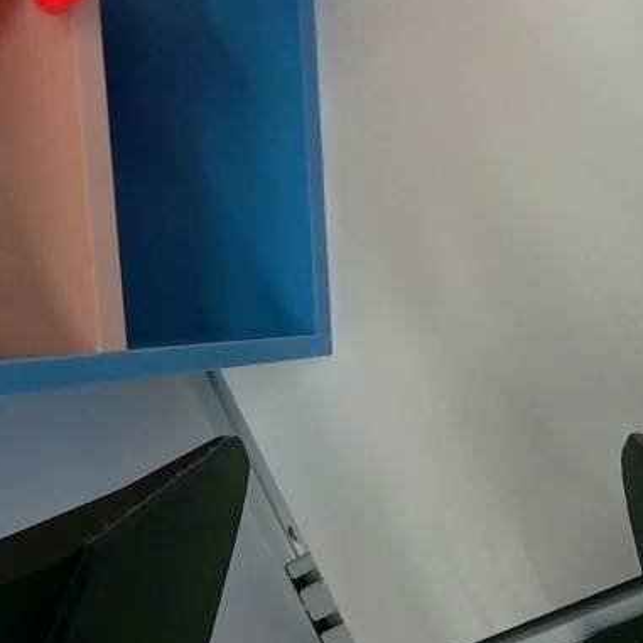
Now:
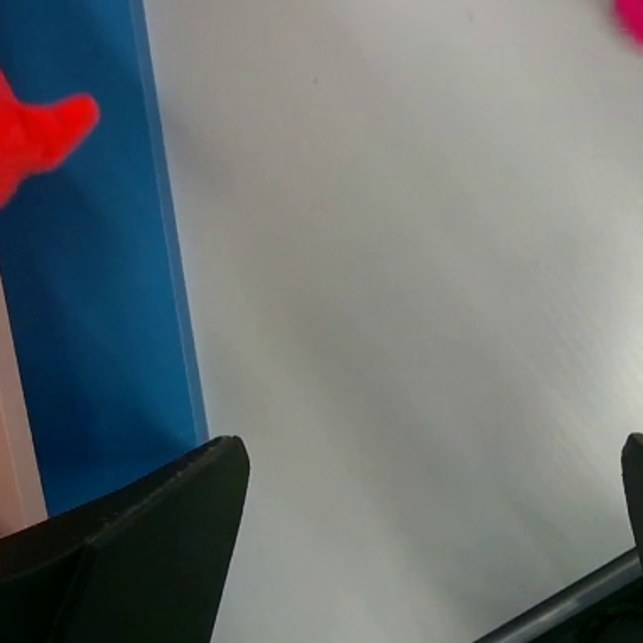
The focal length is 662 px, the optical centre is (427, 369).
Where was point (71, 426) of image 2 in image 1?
[208, 303]
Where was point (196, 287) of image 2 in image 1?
[332, 159]
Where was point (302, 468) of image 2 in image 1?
[421, 362]
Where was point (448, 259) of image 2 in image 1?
[605, 110]
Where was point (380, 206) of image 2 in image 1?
[530, 52]
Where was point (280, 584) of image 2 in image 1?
[388, 493]
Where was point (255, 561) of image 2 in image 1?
[365, 463]
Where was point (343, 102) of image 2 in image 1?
out of view
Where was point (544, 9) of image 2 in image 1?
out of view
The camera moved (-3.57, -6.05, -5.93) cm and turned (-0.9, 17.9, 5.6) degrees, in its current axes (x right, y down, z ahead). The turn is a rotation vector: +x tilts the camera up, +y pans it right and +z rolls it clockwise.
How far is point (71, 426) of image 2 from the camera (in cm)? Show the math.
In image 1: (208, 303)
Lens distortion: small
Without the rotation = (208, 303) rotated by (0.9, -17.9, -5.6) degrees = (-65, 317)
Parallax in x = -65 - 71 = -136 px
Pixels from centre = -65 - 427 = -492 px
Depth = (focal length · move right - pixels from centre · move ahead) / parallax = (662 · (-3.57) - (-492) · (-5.93)) / (-136) = (-2363.34 - 2917.56) / (-136) = -5280.9 / (-136) = 38.8 cm
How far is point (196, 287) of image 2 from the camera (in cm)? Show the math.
In image 1: (332, 159)
Lens distortion: small
Without the rotation = (332, 159) rotated by (0.9, -17.9, -5.6) degrees = (78, 146)
Parallax in y = 146 - 287 = -141 px
Pixels from centre = 146 - 369 = -223 px
Depth = (focal length · move down - pixels from centre · move ahead) / parallax = (662 · (-6.05) - (-223) · (-5.93)) / (-141) = (-4005.1 - 1322.39) / (-141) = -5327.49 / (-141) = 37.8 cm
